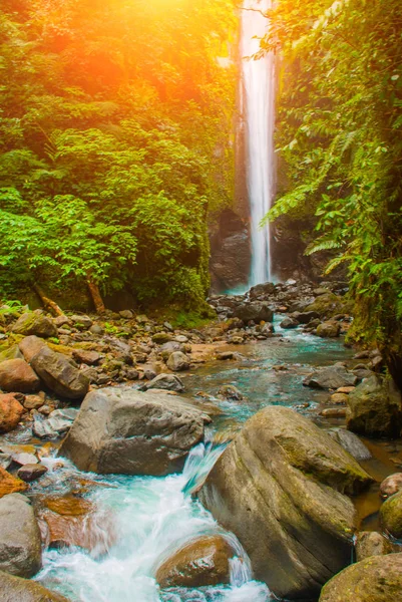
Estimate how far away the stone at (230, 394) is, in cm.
592.2
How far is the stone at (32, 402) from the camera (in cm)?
503.1
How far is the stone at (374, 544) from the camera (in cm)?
260.9
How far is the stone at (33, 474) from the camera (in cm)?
373.6
